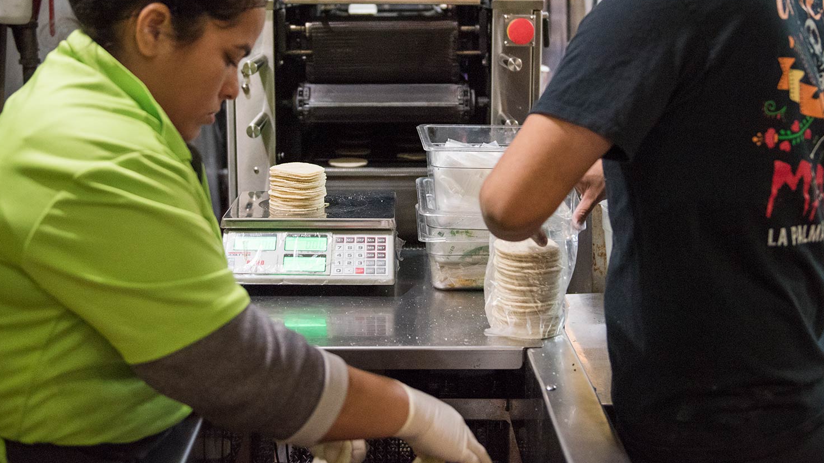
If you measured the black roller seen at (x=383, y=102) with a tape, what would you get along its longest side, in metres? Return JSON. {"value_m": 0.38}
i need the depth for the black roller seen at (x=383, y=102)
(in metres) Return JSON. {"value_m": 2.50}
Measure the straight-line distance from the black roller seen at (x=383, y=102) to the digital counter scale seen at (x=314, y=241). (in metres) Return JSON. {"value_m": 0.43}
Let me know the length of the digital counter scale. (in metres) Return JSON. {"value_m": 0.32}
